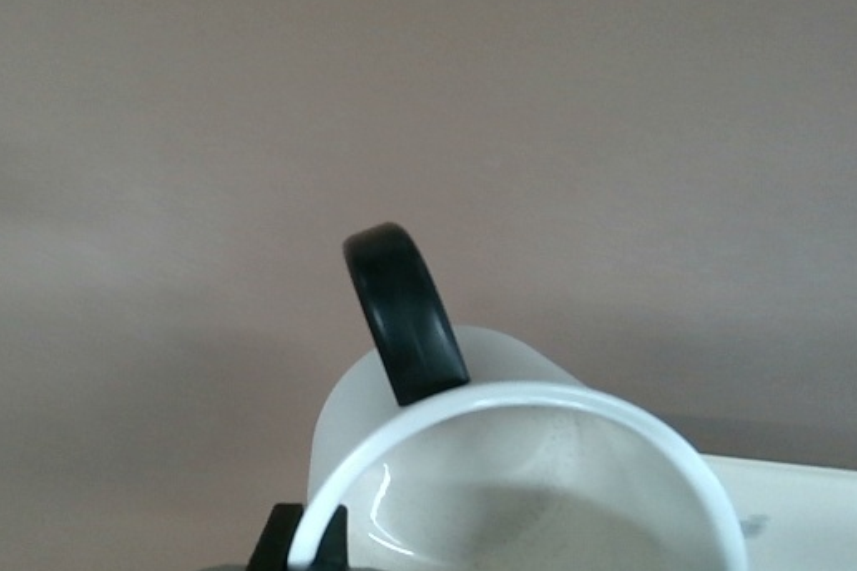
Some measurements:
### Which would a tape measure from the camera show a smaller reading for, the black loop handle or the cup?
The black loop handle

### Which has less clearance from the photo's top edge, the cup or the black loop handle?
The black loop handle

